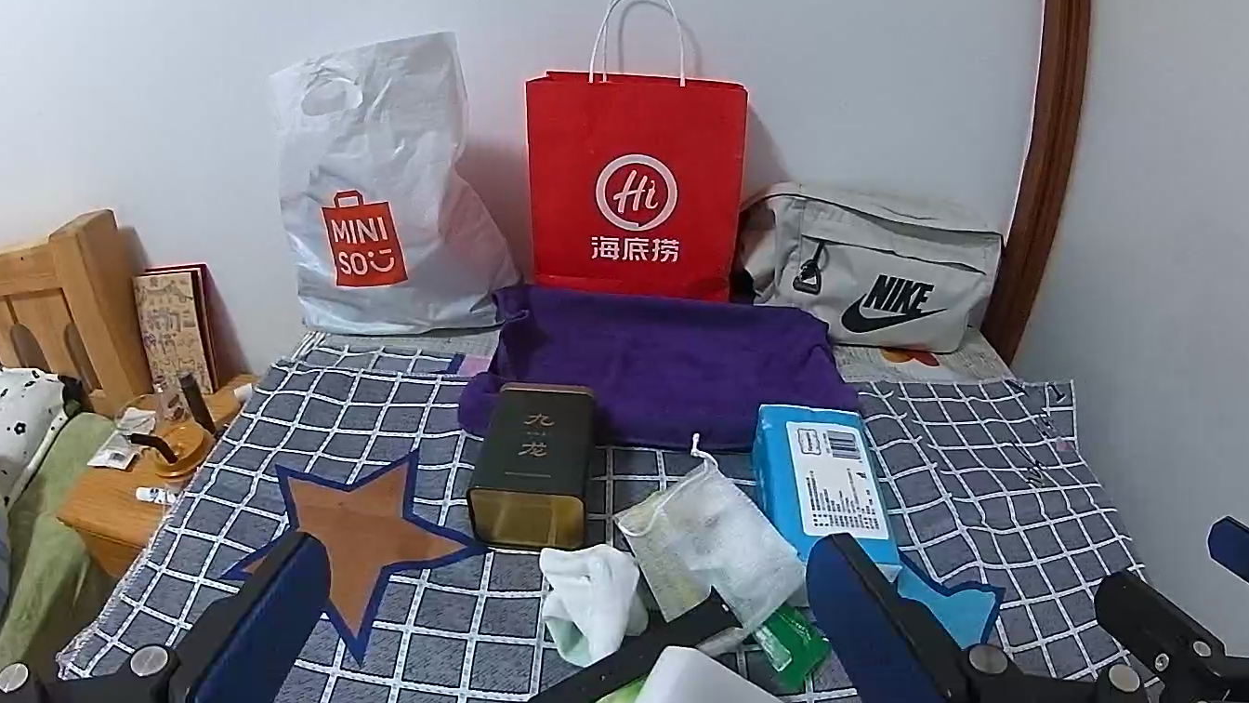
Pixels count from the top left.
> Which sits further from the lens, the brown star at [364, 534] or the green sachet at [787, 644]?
The brown star
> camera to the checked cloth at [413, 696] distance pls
Approximately 298 millimetres
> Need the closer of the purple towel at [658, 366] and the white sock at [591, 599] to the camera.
The white sock
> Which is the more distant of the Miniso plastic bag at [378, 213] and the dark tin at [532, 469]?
The Miniso plastic bag
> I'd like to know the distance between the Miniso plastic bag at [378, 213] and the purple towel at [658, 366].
Approximately 319 millimetres
